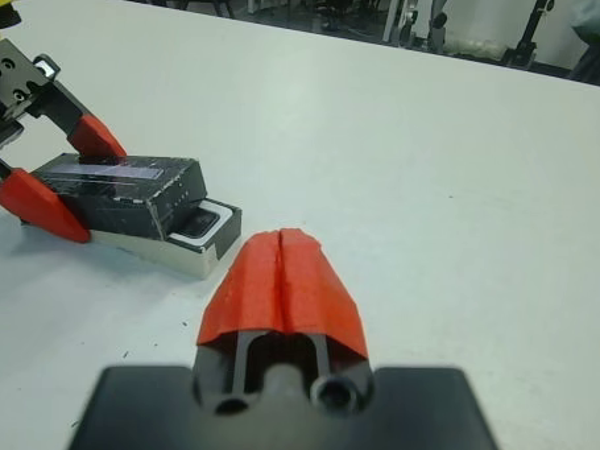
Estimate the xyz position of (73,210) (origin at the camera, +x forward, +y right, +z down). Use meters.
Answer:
(0.224, -0.132, -0.009)

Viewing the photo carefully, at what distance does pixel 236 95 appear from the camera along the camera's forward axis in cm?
43.8

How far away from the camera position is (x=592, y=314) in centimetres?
22.3

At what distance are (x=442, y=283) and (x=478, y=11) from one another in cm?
351.2

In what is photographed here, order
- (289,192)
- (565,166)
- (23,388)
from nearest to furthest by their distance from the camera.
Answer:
(23,388), (289,192), (565,166)

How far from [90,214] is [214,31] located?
48.6 centimetres

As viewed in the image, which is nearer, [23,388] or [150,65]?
[23,388]

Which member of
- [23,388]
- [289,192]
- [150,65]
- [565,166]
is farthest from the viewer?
[150,65]

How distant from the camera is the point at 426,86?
1.624 feet

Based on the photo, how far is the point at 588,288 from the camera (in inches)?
9.47

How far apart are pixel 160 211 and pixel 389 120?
0.911 ft

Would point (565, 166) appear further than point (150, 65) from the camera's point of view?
No

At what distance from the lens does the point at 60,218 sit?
0.219 metres

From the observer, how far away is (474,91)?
1.602ft

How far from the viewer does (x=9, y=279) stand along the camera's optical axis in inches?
8.05

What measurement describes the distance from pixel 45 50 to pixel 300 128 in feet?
1.236

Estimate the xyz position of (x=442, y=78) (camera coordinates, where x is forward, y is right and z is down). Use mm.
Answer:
(520, 173, -177)

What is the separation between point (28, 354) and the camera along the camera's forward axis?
0.169 meters

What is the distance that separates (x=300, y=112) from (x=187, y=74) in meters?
0.158

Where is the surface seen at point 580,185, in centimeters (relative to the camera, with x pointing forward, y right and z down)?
(33.8, 22.7, -3.1)

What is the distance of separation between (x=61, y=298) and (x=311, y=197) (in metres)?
0.176

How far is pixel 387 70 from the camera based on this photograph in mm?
526

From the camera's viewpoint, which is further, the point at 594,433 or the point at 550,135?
the point at 550,135
